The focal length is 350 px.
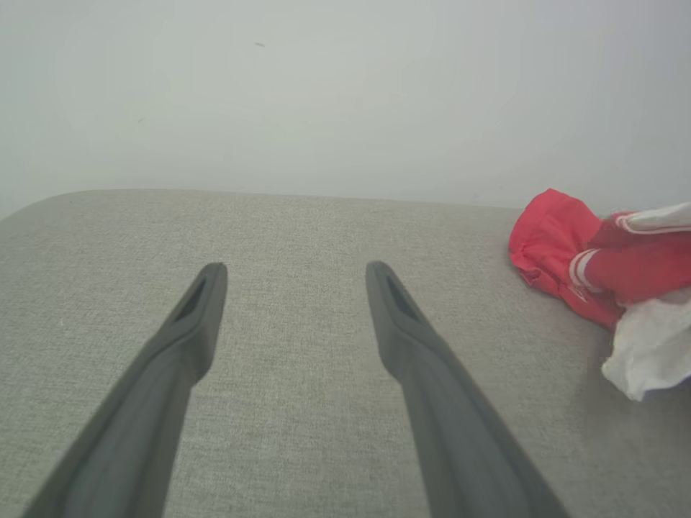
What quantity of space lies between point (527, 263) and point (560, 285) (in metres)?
0.033

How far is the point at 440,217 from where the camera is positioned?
42.2cm

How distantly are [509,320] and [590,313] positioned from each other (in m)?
0.064

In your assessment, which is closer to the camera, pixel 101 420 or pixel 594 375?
pixel 101 420

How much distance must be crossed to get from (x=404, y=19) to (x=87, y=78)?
493 mm

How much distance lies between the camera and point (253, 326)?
0.797ft

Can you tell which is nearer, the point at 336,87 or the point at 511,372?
the point at 511,372

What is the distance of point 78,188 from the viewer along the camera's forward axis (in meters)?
0.601

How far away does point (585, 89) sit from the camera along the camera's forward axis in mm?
546

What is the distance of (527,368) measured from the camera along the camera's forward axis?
0.241 metres

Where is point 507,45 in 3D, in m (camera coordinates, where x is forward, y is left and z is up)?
(0.508, -0.230, 0.305)

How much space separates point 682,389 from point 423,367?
270mm

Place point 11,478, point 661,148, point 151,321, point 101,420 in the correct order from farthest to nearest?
point 661,148 > point 151,321 > point 11,478 > point 101,420

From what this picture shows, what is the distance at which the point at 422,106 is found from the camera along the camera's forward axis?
21.70 inches

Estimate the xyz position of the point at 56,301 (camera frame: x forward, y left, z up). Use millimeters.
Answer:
(245, 223, -33)

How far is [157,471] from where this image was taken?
0.060m

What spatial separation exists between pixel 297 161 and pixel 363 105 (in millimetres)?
140

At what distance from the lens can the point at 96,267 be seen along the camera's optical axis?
0.923 feet

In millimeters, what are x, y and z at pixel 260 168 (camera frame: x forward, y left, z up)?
(594, 150, 157)

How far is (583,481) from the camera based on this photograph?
190mm

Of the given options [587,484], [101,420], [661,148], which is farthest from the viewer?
[661,148]

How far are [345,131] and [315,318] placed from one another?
0.400 metres
